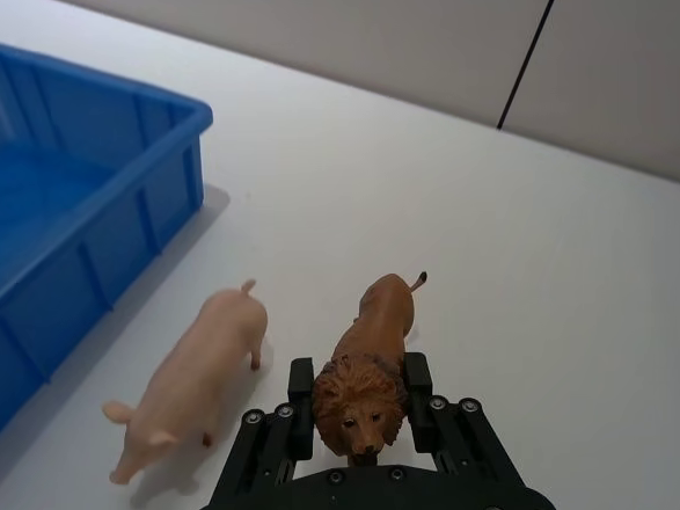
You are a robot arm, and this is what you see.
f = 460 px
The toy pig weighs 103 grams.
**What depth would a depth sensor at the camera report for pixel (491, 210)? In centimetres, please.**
36.2cm

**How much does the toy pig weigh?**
103 grams

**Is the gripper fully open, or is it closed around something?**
It is closed around a toy lion.

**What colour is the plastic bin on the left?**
Blue

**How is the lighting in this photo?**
The lighting is soft and a little dim, with faint shadows on the table.

